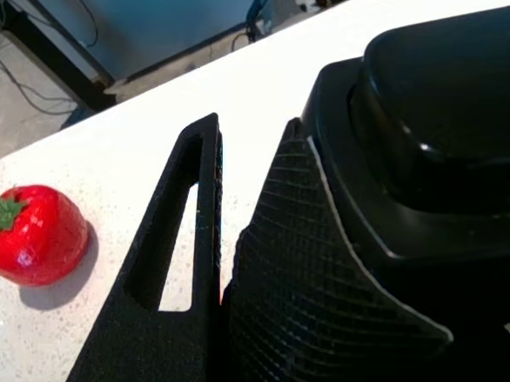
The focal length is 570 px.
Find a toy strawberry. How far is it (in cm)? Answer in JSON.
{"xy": [34, 234], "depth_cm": 40.0}
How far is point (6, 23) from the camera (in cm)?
136.6
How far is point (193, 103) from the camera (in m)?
0.478
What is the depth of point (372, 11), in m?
0.439
